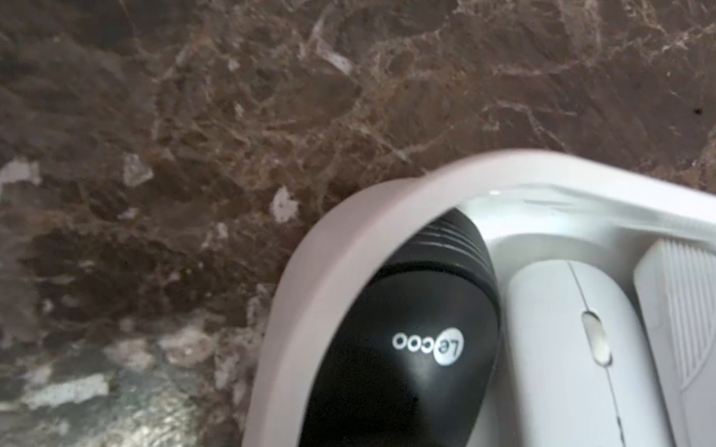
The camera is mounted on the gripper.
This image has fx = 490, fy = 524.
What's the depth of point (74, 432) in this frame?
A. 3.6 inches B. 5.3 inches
B
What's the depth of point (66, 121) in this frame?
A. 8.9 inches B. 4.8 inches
B
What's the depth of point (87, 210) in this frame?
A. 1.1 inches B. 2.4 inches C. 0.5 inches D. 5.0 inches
D
